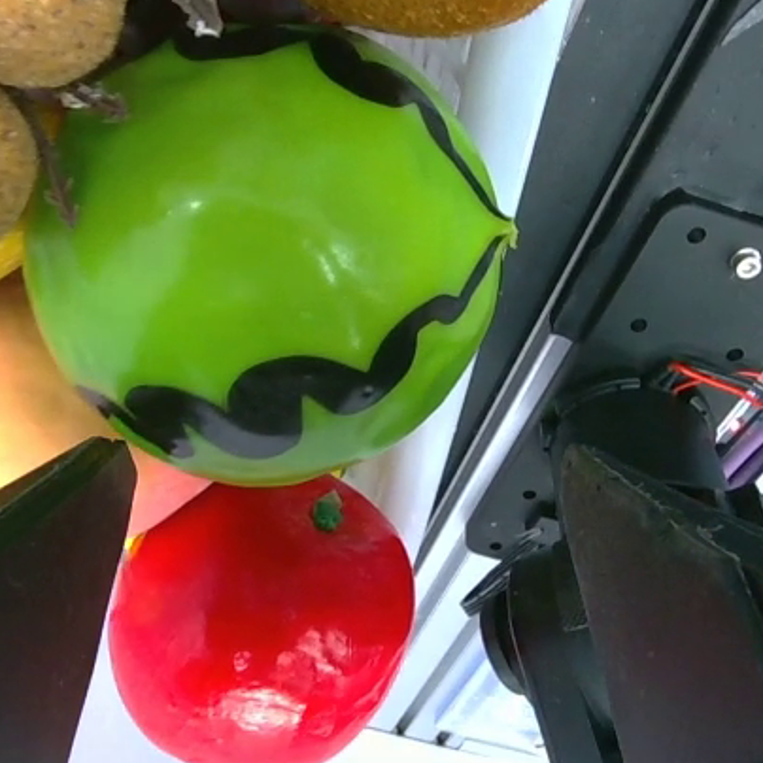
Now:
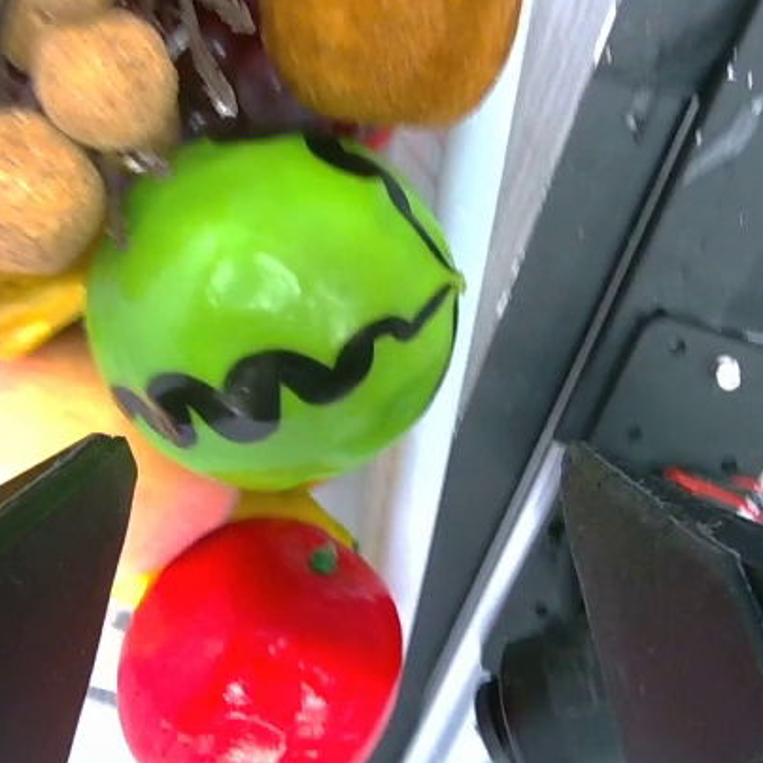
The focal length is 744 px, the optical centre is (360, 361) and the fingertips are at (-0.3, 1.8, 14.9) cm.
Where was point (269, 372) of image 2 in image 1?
[287, 383]
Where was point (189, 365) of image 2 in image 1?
[181, 376]
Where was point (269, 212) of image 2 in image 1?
[274, 168]
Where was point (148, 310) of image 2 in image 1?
[117, 301]
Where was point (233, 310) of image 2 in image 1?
[234, 306]
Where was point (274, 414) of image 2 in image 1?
[294, 429]
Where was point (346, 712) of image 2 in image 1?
[362, 674]
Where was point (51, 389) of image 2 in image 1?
out of view
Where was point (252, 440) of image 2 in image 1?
[264, 456]
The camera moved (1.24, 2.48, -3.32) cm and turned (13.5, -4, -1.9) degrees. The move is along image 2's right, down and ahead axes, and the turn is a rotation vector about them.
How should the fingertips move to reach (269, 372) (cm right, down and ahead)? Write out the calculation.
In image 1: (287, 383)
Lens distortion: small
With the camera's turn undone = (287, 383) rotated by (-13.5, 4, 1.9) degrees = (334, 561)
Parallax in y = 561 − 372 = 189 px
Pixels from centre = 561 − 361 = 200 px
Depth = (focal length × move down − pixels from centre × move ahead) / parallax = (744 × 2.48 − 200 × (-3.32)) / 189 = (1845.12 − (-664)) / 189 = 2509.12 / 189 = 13.3 cm
Right of the camera = (x − centre x) × depth / focal length = (269 − 360) × 13.3 / 744 = -1.6 cm
Down from the camera = (y − centre y) × depth / focal length = (372 − 361) × 13.3 / 744 = 0.2 cm
From the fingertips = (right, down, depth) − fingertips = (-1.6, 0.2, 13.3) − (-0.3, 1.8, 14.9) = (-1.3, -1.6, -1.6) cm
Between the fingers? no
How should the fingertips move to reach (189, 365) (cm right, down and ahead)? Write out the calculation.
In image 1: (181, 376)
Lens distortion: small
With the camera's turn undone = (181, 376) rotated by (-13.5, 4, 1.9) degrees = (227, 549)
Parallax in y = 549 − 365 = 184 px
Pixels from centre = 549 − 361 = 188 px
Depth = (focal length × move down − pixels from centre × move ahead) / parallax = (744 × 2.48 − 188 × (-3.32)) / 184 = (1845.12 − (-624.16)) / 184 = 2469.28 / 184 = 13.4 cm
Right of the camera = (x − centre x) × depth / focal length = (189 − 360) × 13.4 / 744 = -3.1 cm
Down from the camera = (y − centre y) × depth / focal length = (365 − 361) × 13.4 / 744 = 0.1 cm
From the fingertips = (right, down, depth) − fingertips = (-3.1, 0.1, 13.4) − (-0.3, 1.8, 14.9) = (-2.8, -1.7, -1.5) cm
Between the fingers? no
